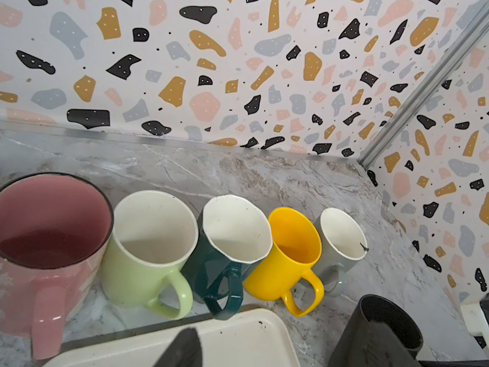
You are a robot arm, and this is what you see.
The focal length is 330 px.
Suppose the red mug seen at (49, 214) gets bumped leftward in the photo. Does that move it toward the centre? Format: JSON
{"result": "no"}
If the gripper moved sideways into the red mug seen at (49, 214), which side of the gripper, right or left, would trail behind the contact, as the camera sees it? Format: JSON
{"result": "right"}
